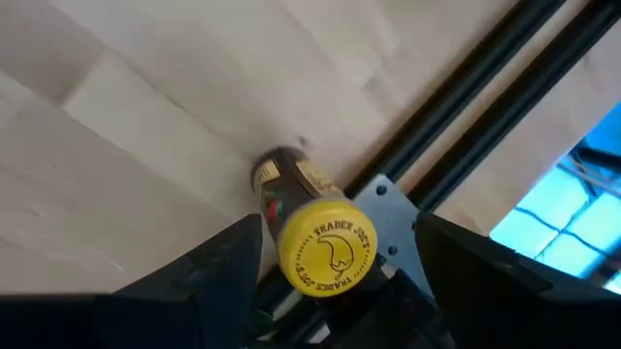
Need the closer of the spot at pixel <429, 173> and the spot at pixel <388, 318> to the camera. The spot at pixel <388, 318>
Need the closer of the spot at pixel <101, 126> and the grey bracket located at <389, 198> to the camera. The spot at pixel <101, 126>
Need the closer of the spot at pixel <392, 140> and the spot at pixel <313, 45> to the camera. The spot at pixel <313, 45>
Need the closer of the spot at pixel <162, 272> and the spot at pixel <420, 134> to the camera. The spot at pixel <162, 272>
